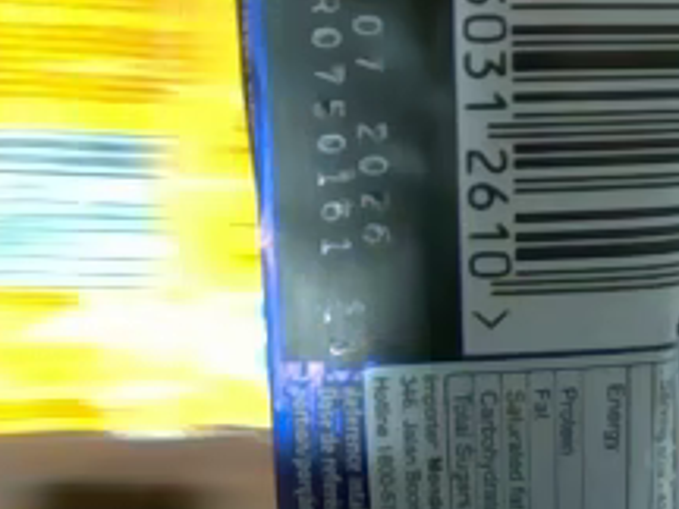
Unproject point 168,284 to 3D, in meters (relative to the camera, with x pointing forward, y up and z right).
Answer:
(0.212, -0.006, -0.033)

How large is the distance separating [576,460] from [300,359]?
2.0 centimetres

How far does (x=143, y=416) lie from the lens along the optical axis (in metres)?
0.216

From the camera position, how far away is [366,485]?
0.228ft

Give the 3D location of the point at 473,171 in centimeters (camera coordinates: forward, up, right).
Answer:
(6.5, 0.5, 0.9)

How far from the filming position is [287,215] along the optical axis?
6.8cm

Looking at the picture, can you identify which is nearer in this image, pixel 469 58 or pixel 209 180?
pixel 469 58

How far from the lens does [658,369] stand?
2.62 inches

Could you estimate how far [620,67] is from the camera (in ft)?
0.209

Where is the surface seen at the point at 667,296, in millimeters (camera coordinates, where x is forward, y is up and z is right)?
(66, -3, 22)

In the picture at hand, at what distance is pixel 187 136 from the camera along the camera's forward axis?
212 mm

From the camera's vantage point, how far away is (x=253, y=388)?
0.707 ft

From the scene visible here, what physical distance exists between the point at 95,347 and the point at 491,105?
162 mm

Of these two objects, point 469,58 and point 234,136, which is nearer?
point 469,58

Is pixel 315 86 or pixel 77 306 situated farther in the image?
pixel 77 306

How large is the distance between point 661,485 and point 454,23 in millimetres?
34

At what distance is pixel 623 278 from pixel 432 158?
0.049 feet

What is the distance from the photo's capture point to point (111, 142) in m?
0.211

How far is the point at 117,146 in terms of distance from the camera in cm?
21.1

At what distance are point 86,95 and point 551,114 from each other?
0.162 m
